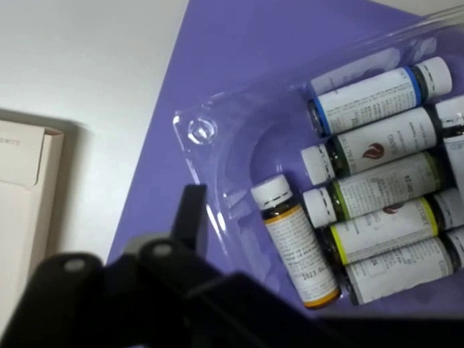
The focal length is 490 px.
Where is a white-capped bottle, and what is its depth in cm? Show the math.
Position in the image: (290, 229)
Edges: (266, 180), (326, 304)
Size in pixels = sqrt((326 - 266)^2 + (304 - 180)^2) = 138 px
True size ≈ 7.8 cm
Distance from the camera = focal length * true size / size in pixels = 490 * 7.8 / 138 = 27.7 cm
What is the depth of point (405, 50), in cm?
28.9
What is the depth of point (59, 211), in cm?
31.5
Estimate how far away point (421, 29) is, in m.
0.294
